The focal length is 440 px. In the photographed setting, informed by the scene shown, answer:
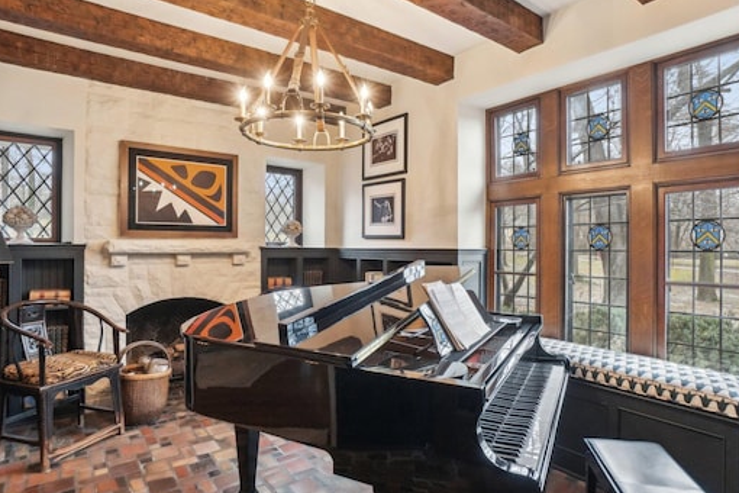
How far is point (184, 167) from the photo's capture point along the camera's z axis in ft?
13.7

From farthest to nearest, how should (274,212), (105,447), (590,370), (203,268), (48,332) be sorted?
(274,212), (203,268), (48,332), (105,447), (590,370)

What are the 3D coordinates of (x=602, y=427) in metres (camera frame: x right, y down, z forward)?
(1.35, 1.05, 2.47)

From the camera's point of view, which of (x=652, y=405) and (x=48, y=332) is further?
(x=48, y=332)

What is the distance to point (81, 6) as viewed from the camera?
2843mm

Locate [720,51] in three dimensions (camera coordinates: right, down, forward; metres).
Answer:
(2.02, -1.12, 2.48)

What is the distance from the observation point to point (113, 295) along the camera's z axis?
385 cm

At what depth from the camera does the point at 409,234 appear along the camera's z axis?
408cm

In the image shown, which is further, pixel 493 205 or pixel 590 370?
pixel 493 205

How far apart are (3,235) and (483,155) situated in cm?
383

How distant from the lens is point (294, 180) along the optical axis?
5.27 metres

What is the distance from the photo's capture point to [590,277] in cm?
309

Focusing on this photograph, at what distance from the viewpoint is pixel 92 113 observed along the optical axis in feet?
12.3

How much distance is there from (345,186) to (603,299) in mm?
2907

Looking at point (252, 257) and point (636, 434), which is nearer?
point (636, 434)

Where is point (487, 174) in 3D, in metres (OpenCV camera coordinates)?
(1.03, -0.62, 3.79)

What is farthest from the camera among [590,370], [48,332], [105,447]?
[48,332]

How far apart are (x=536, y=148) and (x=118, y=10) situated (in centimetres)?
311

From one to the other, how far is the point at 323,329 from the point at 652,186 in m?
2.28

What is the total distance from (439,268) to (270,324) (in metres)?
1.32

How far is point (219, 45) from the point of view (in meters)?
3.37

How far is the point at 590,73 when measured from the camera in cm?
301

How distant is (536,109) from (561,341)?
1795mm
